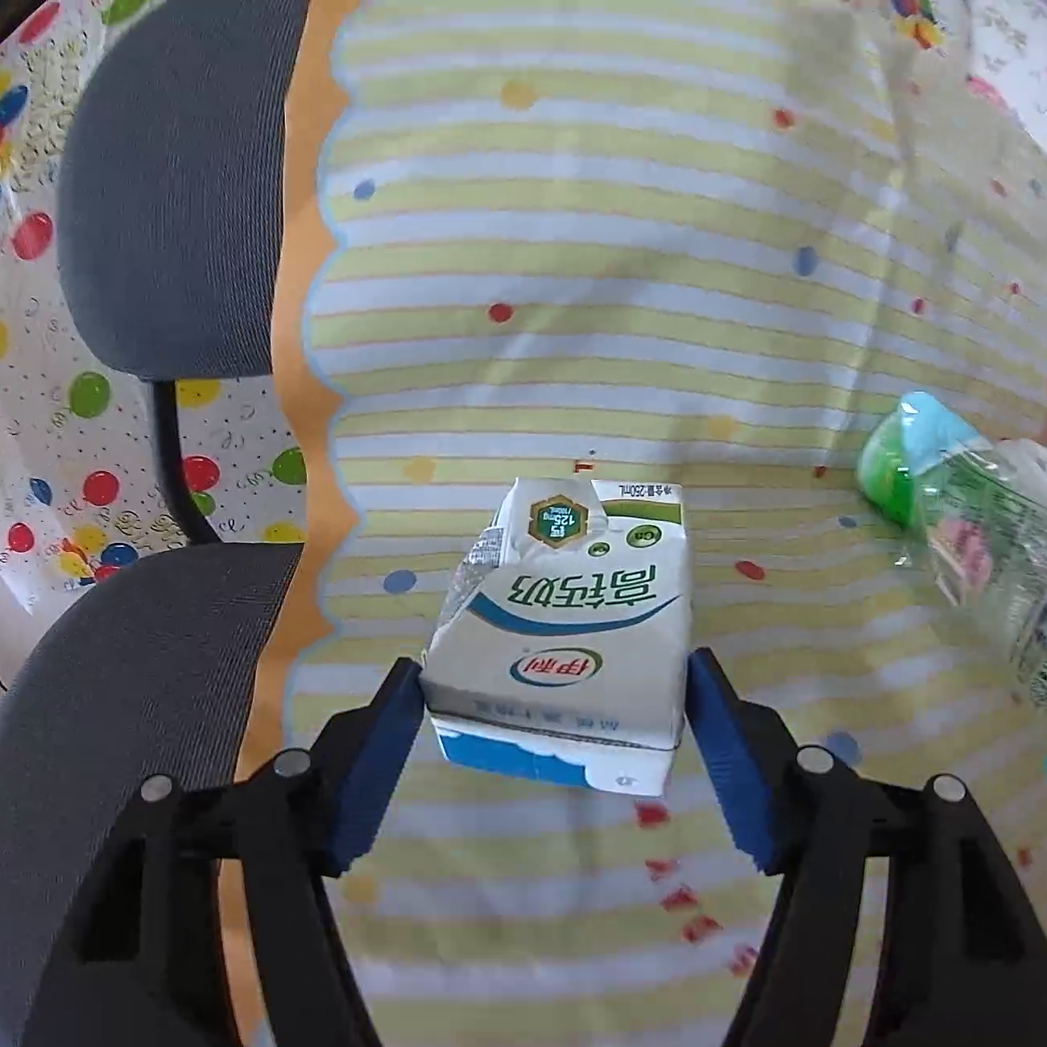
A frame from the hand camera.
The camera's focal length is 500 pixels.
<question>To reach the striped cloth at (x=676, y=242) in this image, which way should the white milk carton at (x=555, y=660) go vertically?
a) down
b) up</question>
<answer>b</answer>
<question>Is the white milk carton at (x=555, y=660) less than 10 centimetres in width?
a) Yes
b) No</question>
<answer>a</answer>
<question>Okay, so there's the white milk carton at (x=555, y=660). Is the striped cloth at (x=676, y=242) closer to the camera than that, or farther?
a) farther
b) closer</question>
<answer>a</answer>
